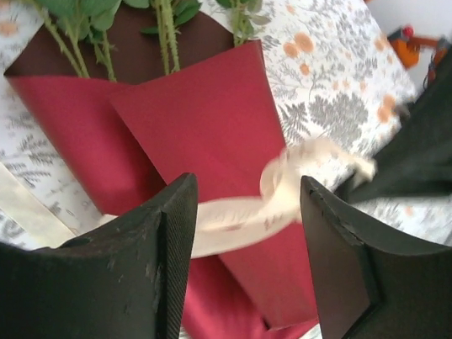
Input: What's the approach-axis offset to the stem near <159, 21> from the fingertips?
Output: 0.280 m
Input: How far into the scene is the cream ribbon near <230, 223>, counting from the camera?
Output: 0.180 m
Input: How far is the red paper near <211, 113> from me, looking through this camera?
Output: 0.368 m
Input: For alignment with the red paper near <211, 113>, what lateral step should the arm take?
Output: 0.041 m to the left
